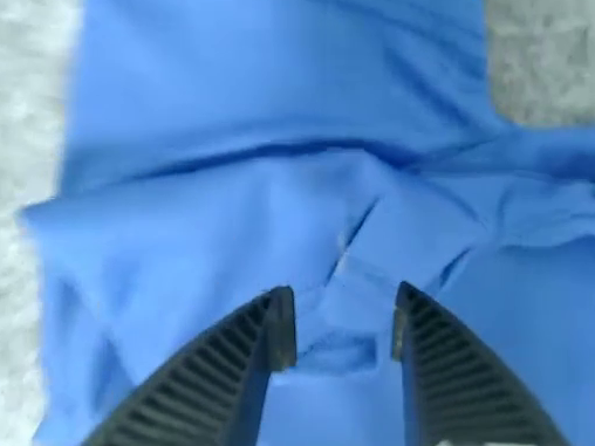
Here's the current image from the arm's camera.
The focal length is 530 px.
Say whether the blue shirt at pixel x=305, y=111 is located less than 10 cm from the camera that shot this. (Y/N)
N
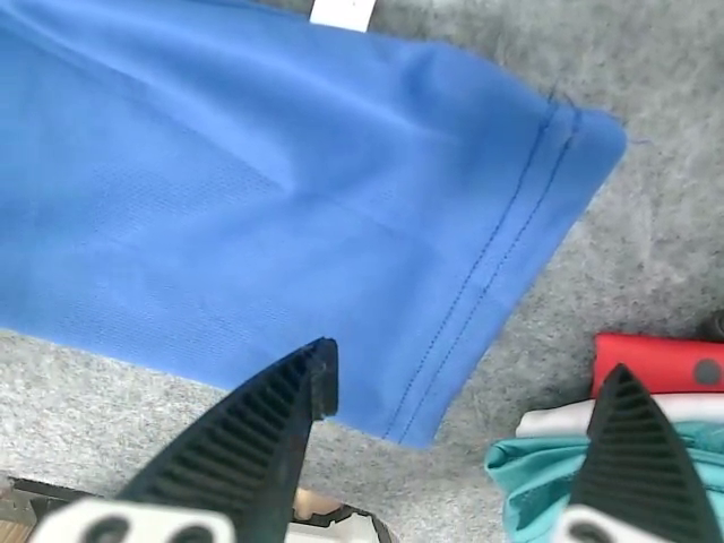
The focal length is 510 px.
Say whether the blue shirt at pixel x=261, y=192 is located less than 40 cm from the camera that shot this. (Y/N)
Y
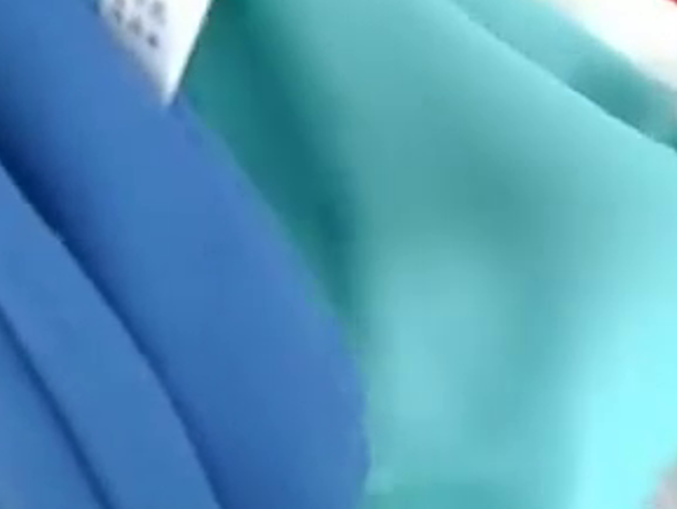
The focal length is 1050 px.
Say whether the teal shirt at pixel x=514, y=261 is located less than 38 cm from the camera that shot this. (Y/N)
Y
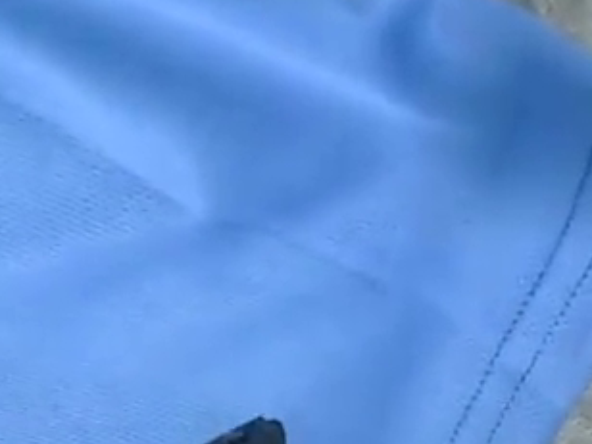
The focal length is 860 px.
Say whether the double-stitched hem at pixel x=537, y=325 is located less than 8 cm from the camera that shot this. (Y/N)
N
